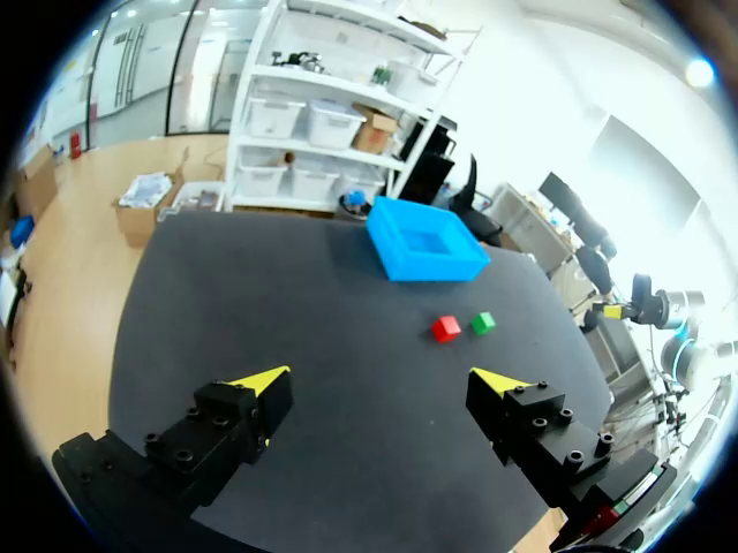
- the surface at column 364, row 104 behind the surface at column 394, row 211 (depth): 925 mm
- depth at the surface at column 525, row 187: 2573 mm
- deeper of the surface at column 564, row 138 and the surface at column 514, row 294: the surface at column 564, row 138
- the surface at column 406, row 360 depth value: 327 mm
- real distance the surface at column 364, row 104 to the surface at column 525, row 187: 2301 mm
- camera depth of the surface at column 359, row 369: 289 mm
